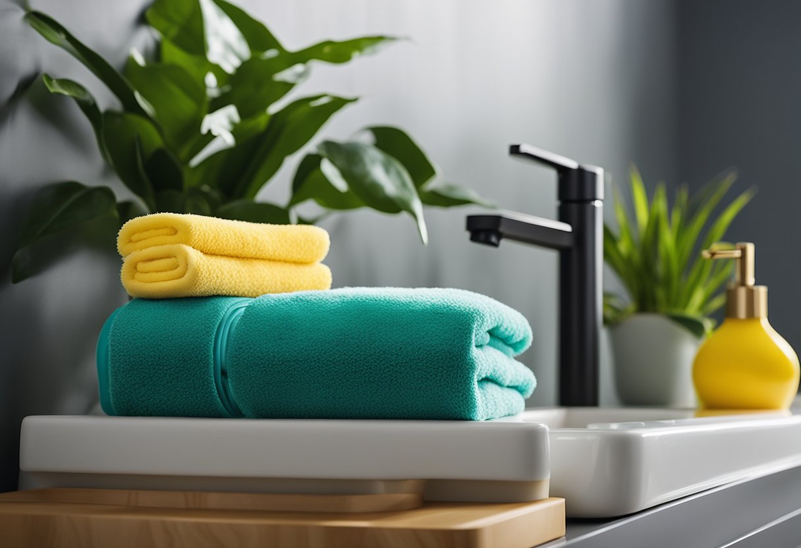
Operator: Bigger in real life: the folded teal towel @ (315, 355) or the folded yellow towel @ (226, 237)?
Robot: folded teal towel
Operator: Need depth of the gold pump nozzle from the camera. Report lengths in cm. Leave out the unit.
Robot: 165.4
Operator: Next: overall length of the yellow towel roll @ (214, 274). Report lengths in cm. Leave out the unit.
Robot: 14.0
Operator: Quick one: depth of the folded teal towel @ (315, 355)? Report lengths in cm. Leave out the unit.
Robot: 99.2
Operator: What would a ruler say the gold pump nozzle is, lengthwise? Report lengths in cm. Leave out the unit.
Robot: 7.6
